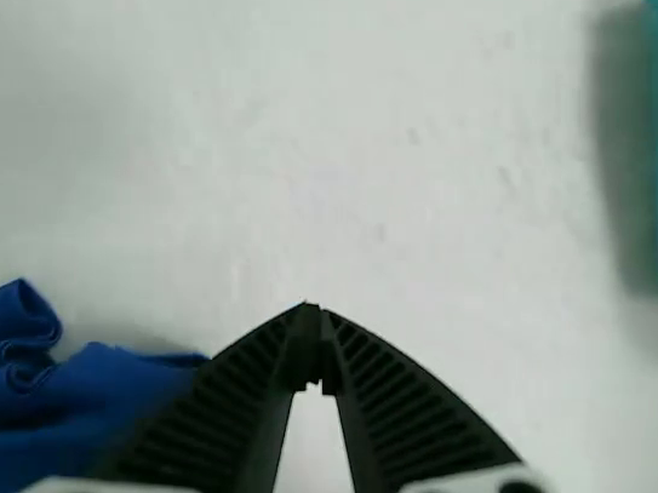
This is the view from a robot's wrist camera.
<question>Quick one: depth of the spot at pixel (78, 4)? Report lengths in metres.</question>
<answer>0.21 metres</answer>
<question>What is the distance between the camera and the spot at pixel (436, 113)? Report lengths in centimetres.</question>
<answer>21 centimetres</answer>
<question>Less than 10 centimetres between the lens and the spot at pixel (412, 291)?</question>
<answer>no</answer>
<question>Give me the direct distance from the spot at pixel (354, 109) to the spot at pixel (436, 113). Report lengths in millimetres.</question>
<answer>32 millimetres</answer>
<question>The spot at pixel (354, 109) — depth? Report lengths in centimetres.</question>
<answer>21 centimetres</answer>
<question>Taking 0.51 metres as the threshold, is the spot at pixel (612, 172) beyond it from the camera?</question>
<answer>no</answer>
